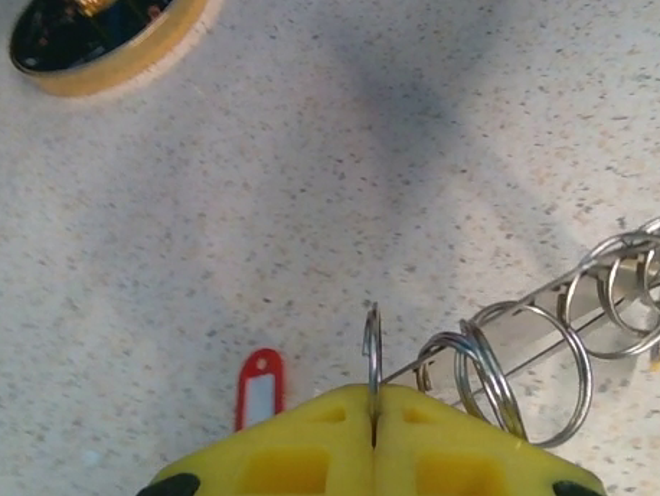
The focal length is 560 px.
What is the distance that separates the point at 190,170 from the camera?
12.61 inches

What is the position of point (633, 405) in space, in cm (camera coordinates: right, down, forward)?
(10.5, 5.5, 19.0)

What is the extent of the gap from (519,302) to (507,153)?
8.0 cm

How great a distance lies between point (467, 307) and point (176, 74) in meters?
0.25

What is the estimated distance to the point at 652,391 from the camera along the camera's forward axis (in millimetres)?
190

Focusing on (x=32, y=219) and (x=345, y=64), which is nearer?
(x=345, y=64)

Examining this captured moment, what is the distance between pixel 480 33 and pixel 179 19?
206 mm

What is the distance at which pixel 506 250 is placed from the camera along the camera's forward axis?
9.16 inches

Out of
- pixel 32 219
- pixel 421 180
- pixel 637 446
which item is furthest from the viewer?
pixel 32 219

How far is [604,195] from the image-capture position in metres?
0.23

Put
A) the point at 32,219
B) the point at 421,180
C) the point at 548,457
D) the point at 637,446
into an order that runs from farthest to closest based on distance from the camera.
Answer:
the point at 32,219
the point at 421,180
the point at 637,446
the point at 548,457

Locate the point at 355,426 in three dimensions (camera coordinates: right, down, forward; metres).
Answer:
(0.004, 0.024, 0.078)

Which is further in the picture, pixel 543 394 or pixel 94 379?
pixel 94 379

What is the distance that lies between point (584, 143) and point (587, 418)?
0.12 metres

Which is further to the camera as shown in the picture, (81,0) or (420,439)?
(81,0)

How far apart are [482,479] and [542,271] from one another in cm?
16.6

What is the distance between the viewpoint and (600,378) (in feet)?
0.65

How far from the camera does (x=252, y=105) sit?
1.077 feet

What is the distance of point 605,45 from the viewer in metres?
0.26

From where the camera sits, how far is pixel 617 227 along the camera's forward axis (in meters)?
0.22

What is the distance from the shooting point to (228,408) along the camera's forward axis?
0.800ft

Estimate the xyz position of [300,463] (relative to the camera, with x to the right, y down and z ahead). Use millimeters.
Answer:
(-4, 28, 75)

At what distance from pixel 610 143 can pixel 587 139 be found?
0.01m
